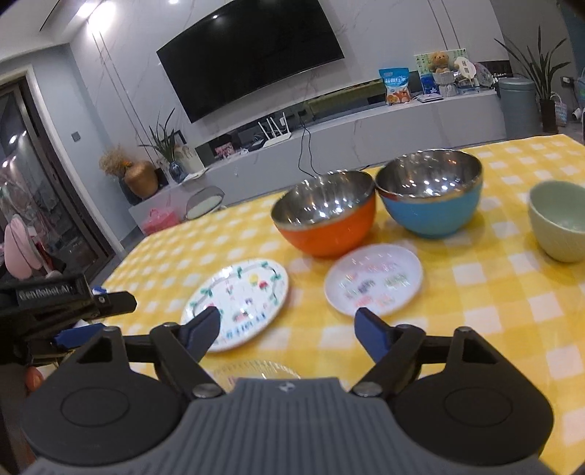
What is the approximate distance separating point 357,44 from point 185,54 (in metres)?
1.154

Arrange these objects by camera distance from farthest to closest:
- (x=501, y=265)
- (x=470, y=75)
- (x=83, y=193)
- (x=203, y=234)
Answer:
(x=83, y=193), (x=470, y=75), (x=203, y=234), (x=501, y=265)

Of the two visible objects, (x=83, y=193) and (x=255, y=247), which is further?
(x=83, y=193)

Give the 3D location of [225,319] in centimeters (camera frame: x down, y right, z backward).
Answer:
(8.0, -7.0, -29.1)

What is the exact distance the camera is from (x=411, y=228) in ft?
0.857

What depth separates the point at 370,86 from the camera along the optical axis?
147.0 centimetres

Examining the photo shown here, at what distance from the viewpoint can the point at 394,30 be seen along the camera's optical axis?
1189 mm

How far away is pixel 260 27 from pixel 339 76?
1.983 ft

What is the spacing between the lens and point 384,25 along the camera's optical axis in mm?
1184

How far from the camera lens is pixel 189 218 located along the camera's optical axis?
1.439m

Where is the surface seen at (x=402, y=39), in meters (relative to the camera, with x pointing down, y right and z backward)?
(-1.278, 0.701, -1.212)

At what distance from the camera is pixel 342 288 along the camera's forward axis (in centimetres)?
26.1

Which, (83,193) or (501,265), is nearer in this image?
(501,265)

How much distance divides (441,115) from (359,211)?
1.454 meters

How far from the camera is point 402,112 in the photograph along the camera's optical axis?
4.288 feet

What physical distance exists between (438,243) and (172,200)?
2.129 meters

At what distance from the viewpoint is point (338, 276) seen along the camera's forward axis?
26.9cm
